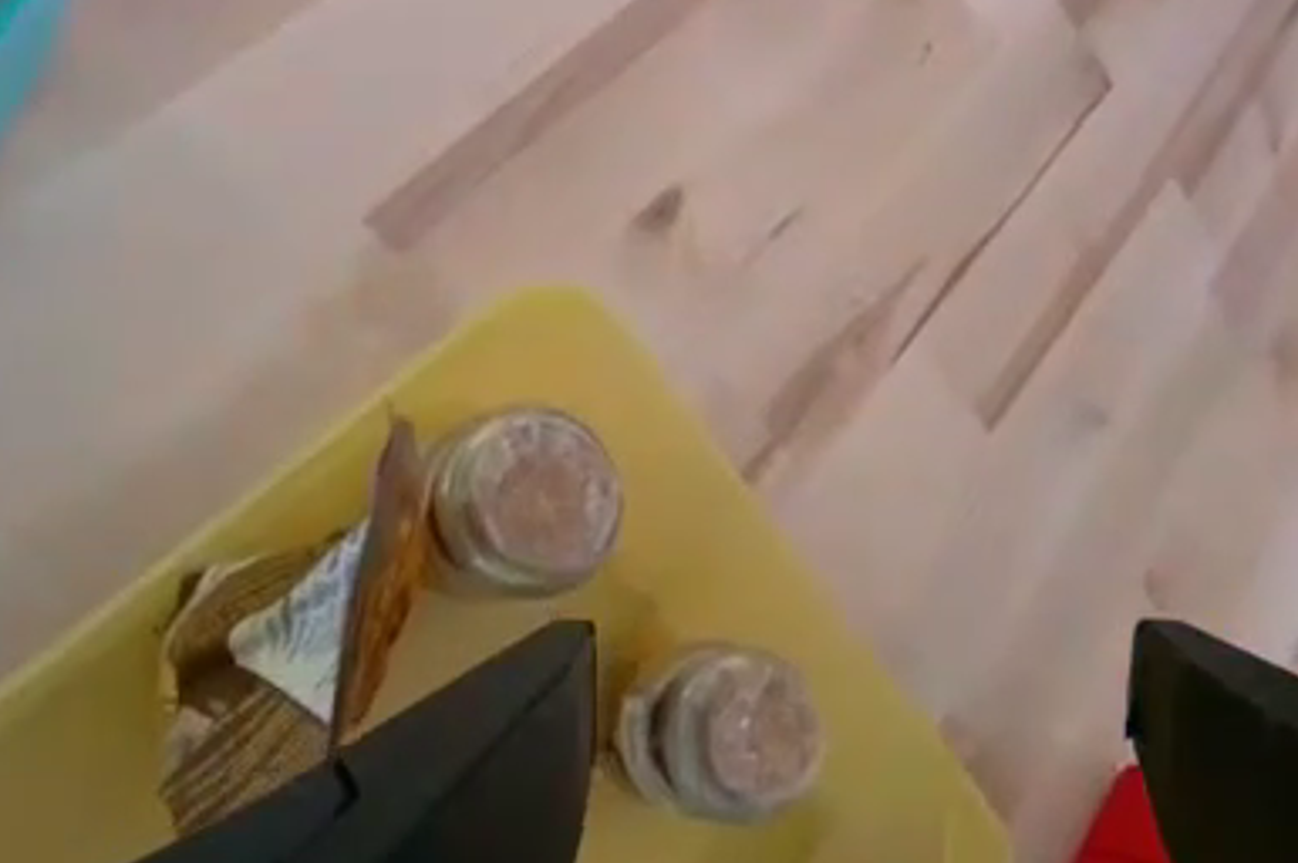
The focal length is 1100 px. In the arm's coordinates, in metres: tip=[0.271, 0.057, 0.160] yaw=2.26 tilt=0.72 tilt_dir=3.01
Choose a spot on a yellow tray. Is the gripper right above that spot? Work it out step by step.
Yellow tray: at (901, 837)
Going straight down, the gripper lands at: (418, 632)
Gap right in the picture ≈ 0.115 m
Gap up in the picture ≈ -0.054 m
Picture right, in the arm's axes = (cos(yaw), sin(yaw)) = (cos(2.26), sin(2.26)) = (-0.636, 0.772)
Picture up, in the arm's axes = (-sin(yaw), cos(yaw)) = (-0.772, -0.636)
Move = gap right · picture right + gap up · picture up = 0.115 · (-0.636, 0.772) + (-0.054) · (-0.772, -0.636) = (-0.031, 0.123) m
Target = tip + move = (0.271, 0.057) + (-0.031, 0.123) = (0.240, 0.180) m
Length of the move = √((-0.031)² + 0.123²) = 0.127 m
Lined up (within 0.02 m)? 0.127 ≥ 0.02, so no
